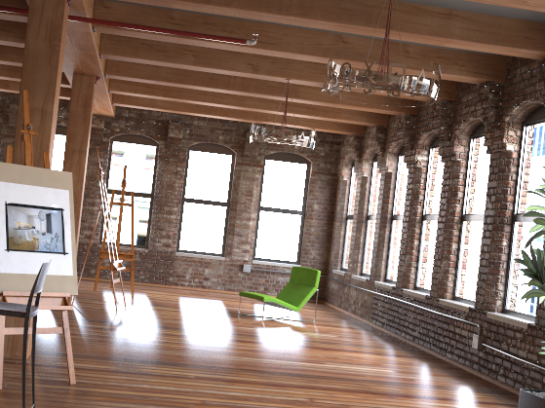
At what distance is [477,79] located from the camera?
30.4 ft

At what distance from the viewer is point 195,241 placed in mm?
16651

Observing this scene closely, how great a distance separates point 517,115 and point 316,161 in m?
7.97

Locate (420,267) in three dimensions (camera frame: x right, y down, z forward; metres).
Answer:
(2.03, 0.87, 11.88)

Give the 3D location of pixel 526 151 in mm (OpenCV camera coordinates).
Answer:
(2646, -546, 9059)

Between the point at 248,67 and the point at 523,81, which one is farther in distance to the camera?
the point at 248,67

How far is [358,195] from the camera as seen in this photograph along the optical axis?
49.7 ft

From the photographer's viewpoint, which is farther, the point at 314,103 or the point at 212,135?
the point at 212,135

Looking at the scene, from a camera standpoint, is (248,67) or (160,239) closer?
(248,67)

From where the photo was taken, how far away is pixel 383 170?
13706 millimetres

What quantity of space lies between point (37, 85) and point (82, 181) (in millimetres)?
4446

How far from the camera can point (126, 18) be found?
8661 millimetres

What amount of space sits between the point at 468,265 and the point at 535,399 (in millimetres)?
4059

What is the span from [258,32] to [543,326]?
3997 mm

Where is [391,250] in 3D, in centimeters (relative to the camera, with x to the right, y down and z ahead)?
(183, 72, 1334)

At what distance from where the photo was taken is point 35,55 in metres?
7.09

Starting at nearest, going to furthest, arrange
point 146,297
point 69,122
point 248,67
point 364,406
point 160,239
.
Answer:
point 364,406
point 248,67
point 69,122
point 146,297
point 160,239

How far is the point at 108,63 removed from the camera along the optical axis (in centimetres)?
1152

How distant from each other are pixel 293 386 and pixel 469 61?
4073 millimetres

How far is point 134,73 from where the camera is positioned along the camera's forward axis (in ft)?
37.9

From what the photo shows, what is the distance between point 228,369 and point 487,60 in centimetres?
429

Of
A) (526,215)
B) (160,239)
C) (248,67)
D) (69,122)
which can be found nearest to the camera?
(526,215)

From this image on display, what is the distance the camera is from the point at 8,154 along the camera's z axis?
20.5 feet
